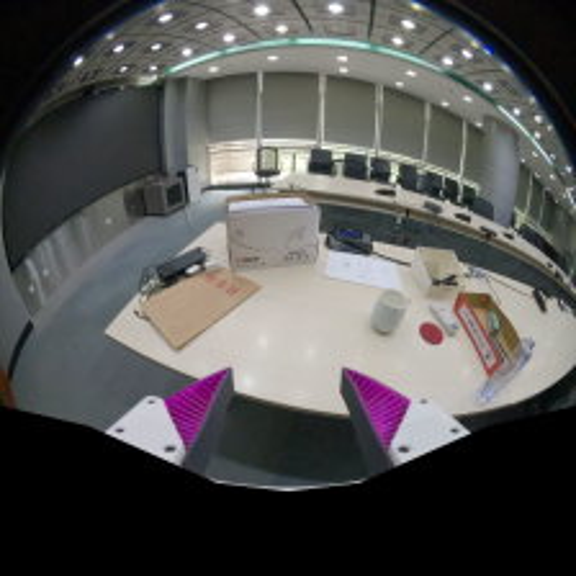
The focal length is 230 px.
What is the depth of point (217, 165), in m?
4.69
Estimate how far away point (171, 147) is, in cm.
329.1
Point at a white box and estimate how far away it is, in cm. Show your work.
Position in the image: (273, 232)
Edge pixels: (227, 231), (317, 231)
Size in pixels = 317 − 227 = 90 px
Real size ≈ 30.7 cm
Distance from the camera = focal length × real size ÷ size in pixels = 230 × 30.7 ÷ 90 = 78.5 cm
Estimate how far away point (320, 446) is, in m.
0.94
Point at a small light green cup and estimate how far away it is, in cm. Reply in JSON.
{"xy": [389, 312], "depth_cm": 53.2}
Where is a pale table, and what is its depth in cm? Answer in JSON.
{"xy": [289, 335], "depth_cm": 57.6}
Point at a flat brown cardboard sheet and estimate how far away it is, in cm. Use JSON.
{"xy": [196, 304], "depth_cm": 64.5}
